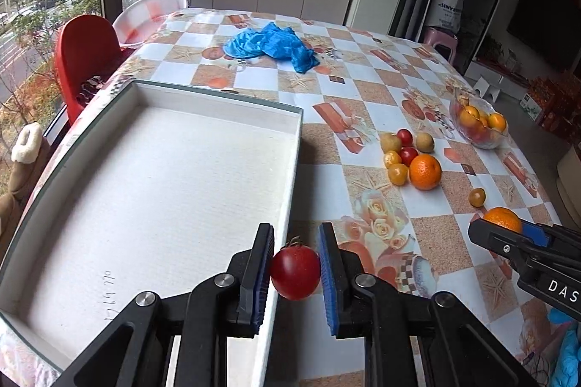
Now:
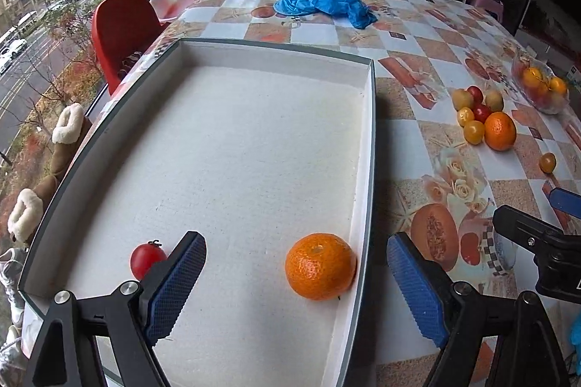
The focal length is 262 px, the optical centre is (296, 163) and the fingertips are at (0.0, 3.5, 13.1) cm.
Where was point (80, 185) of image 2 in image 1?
[42, 215]
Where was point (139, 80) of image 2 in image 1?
[95, 119]
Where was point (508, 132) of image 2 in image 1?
[432, 173]
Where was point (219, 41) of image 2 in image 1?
[167, 85]
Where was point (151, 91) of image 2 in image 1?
[106, 130]
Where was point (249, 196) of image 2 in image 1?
[184, 233]
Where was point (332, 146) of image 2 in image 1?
[259, 190]
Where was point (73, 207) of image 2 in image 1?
[37, 234]
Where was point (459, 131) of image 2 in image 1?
[384, 173]
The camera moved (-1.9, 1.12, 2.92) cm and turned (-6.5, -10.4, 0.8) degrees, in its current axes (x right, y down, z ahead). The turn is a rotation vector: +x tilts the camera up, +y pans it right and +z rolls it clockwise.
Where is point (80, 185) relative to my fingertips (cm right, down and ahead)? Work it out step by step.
Match in image 1: (42, 215)
Lens distortion: too large to triangulate
Depth ≈ 15.2 cm
Right of the camera ≈ -16.9 cm
Down from the camera ≈ 1.7 cm
From the fingertips = (right, down, depth) − fingertips = (-16.9, 1.7, 15.2) − (0.0, 3.5, 13.1) = (-16.9, -1.8, 2.1) cm
Between the fingers? no
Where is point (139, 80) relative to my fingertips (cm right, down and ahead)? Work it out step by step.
Match in image 1: (95, 119)
Lens distortion: too large to triangulate
Depth ≈ 20.2 cm
Right of the camera ≈ -14.6 cm
Down from the camera ≈ -7.7 cm
From the fingertips = (right, down, depth) − fingertips = (-14.6, -7.7, 20.2) − (0.0, 3.5, 13.1) = (-14.6, -11.2, 7.1) cm
Between the fingers? no
